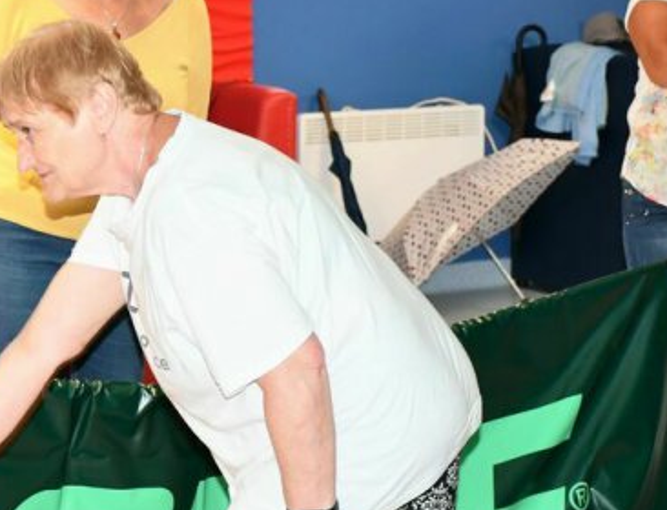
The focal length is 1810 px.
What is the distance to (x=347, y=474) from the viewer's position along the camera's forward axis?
7.83 ft

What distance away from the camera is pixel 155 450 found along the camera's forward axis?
134 inches

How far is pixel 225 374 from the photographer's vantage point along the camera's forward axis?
2224 millimetres

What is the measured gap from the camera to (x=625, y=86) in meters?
6.99

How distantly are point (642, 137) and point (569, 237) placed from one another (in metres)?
3.28

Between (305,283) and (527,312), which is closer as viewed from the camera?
(305,283)

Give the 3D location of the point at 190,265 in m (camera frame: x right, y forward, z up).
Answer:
(-0.17, 2.21, -0.01)

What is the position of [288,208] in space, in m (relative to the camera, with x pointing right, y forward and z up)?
(-0.06, 2.27, 0.06)

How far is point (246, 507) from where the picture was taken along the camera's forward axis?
2.40 m

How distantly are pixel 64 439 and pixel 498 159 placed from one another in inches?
136

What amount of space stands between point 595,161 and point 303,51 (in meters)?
1.26

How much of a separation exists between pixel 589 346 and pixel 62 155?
1.77m

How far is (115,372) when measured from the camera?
356cm

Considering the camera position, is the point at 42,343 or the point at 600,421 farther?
the point at 600,421

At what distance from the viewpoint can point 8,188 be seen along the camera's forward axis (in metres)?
3.30

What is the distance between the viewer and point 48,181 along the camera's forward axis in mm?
2318

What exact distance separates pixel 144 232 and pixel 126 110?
16 cm

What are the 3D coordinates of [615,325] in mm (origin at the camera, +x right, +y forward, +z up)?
(591, 3833, -147)

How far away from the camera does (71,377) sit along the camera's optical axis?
3.68 metres

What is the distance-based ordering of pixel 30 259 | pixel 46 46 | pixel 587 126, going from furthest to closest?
pixel 587 126 > pixel 30 259 > pixel 46 46

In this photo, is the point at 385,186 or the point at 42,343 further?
the point at 385,186

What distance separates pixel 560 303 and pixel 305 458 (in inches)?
61.7

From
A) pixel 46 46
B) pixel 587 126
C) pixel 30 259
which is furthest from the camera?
pixel 587 126
